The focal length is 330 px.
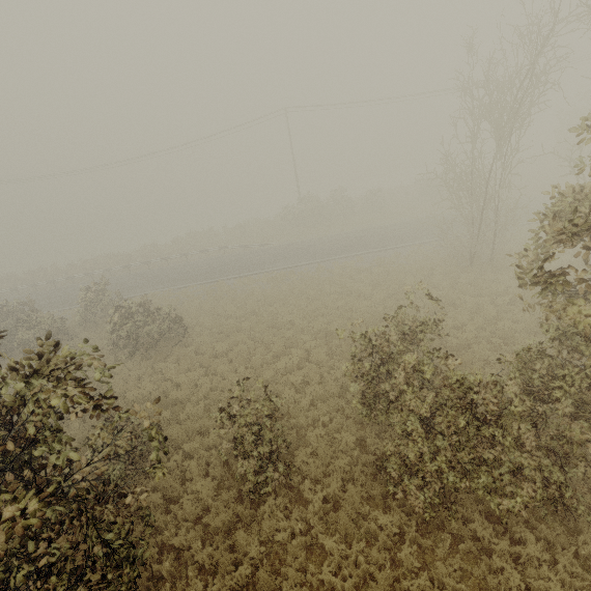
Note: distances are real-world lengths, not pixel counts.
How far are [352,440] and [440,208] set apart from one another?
30.7m

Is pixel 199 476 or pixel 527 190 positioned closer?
pixel 199 476

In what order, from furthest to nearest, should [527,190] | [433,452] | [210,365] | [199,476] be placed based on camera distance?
[527,190] > [210,365] > [199,476] > [433,452]

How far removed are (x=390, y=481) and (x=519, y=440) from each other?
3059 mm

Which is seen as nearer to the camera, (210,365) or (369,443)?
(369,443)

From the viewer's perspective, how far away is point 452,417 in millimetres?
6419

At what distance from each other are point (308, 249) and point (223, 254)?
965 centimetres

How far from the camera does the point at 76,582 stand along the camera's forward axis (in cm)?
538

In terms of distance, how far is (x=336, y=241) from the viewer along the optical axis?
97.0 ft

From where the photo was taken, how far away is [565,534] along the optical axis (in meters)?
7.12

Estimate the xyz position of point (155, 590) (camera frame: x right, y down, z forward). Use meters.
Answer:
(-3.14, 6.58, 7.18)

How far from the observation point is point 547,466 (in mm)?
6510

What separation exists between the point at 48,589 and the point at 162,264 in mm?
32171

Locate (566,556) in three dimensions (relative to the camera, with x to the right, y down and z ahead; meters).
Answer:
(5.29, 5.10, 6.60)

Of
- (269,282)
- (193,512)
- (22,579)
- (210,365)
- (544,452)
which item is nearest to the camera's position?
(22,579)

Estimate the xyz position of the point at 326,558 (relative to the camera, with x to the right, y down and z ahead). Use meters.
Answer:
(0.67, 5.90, 7.38)

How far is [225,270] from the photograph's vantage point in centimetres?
2770

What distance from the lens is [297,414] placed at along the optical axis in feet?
36.0

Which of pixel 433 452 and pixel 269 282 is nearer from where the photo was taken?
pixel 433 452

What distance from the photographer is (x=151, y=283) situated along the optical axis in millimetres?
27984
